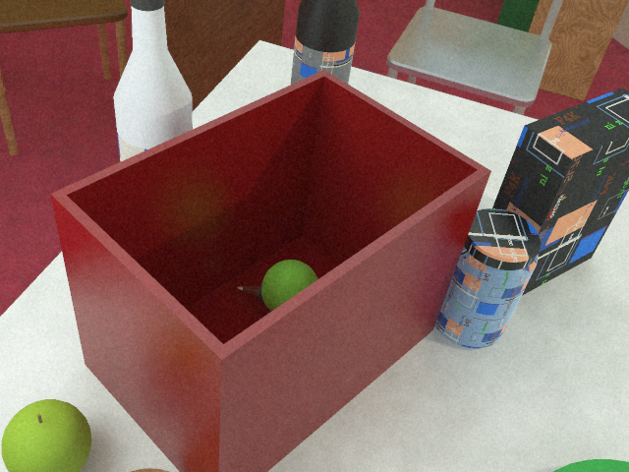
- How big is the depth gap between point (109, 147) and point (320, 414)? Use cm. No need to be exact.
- The depth offset of point (109, 147) relative to point (320, 414) is 171 cm.
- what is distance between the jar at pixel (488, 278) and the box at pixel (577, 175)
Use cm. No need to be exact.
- The real-world distance between the jar at pixel (488, 278) and the box at pixel (577, 175) is approximately 13 cm.
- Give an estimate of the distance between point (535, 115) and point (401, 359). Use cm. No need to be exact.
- Straight-line distance, point (535, 115) to point (401, 359): 227 cm.
